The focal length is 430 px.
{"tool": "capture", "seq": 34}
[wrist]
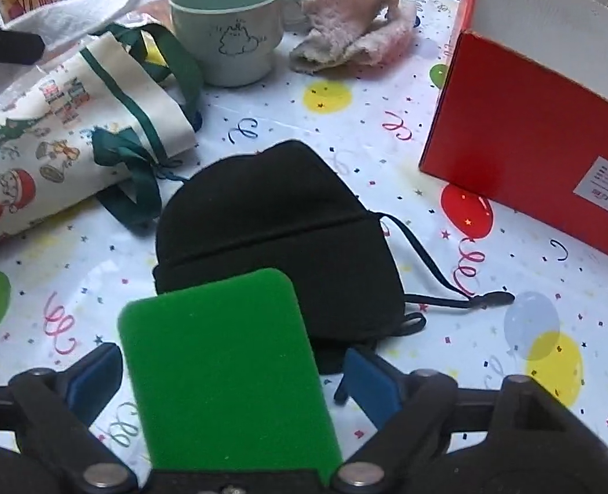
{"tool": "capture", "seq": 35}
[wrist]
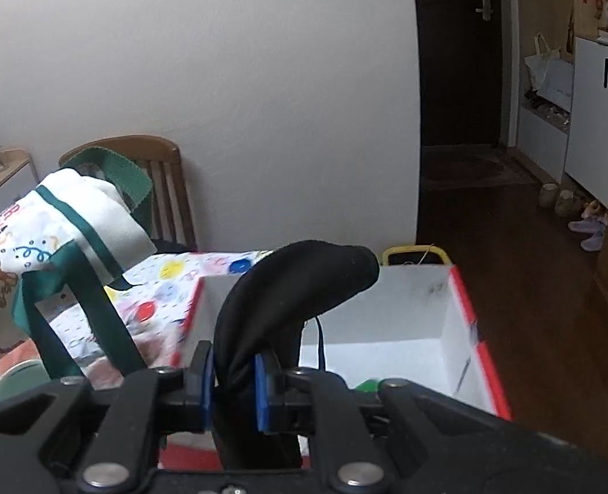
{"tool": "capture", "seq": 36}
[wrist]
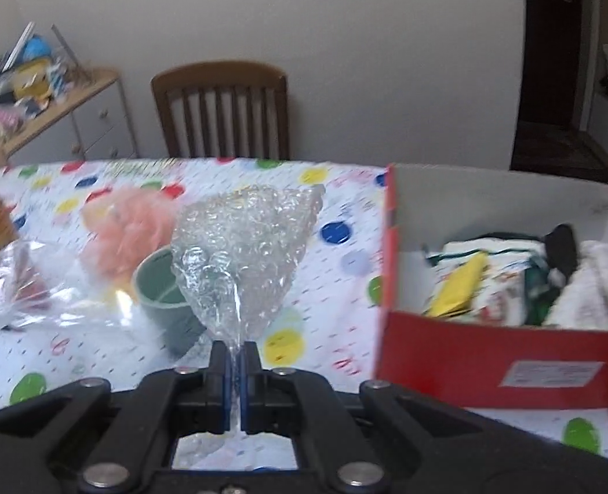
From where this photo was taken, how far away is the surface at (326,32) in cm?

115.2 centimeters

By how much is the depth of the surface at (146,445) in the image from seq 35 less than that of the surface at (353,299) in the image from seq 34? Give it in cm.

14.8 centimeters

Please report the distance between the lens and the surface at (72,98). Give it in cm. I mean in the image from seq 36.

109.2 centimeters

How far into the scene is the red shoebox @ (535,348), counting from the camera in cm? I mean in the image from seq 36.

26.2 centimeters

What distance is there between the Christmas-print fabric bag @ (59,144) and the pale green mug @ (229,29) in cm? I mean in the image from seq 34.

14.0 centimeters

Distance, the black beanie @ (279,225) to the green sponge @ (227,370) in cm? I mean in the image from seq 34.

10.7 centimeters

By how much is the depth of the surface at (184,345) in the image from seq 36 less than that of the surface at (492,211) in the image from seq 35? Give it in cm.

189.3 centimeters

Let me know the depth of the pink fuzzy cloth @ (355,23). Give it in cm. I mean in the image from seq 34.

32.5 centimeters

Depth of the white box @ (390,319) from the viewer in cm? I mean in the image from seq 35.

48.7 centimeters

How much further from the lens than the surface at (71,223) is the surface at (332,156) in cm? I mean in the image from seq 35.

113.7 centimeters

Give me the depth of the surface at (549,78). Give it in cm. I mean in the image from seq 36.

251.3 centimeters

